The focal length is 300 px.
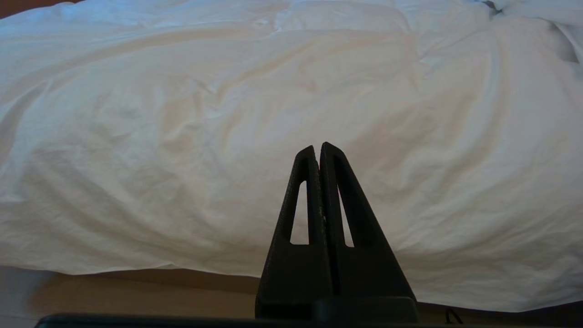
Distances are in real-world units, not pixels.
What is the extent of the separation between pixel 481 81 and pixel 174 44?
1.616 ft

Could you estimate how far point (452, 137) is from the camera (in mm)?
324

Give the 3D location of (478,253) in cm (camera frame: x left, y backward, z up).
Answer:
(-20.4, -32.1, -9.4)

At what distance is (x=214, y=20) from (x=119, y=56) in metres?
0.255

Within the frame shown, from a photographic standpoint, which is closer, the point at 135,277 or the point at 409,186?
the point at 409,186

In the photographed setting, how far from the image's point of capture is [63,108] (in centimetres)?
39.6

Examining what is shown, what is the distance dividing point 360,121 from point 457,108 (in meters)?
0.111

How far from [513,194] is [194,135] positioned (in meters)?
0.358

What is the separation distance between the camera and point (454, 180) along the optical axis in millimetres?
324

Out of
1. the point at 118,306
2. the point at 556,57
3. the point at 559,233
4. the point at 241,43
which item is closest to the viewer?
the point at 559,233

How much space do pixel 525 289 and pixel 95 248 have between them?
0.550m

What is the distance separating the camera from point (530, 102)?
0.325 metres

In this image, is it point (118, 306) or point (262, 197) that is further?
point (118, 306)

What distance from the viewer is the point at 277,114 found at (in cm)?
37.5

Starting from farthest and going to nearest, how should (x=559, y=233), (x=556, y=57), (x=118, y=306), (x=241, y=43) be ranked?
(x=118, y=306), (x=241, y=43), (x=556, y=57), (x=559, y=233)

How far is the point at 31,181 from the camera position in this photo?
1.236ft

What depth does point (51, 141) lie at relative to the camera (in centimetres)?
37.8

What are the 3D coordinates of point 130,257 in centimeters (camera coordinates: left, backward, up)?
(22.1, -40.3, -12.4)

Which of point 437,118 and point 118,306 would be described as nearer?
point 437,118

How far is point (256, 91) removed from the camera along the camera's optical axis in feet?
1.355

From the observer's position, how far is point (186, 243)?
1.222 feet

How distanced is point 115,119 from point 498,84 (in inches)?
18.45

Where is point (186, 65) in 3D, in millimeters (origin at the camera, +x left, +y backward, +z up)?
(167, -470, 161)
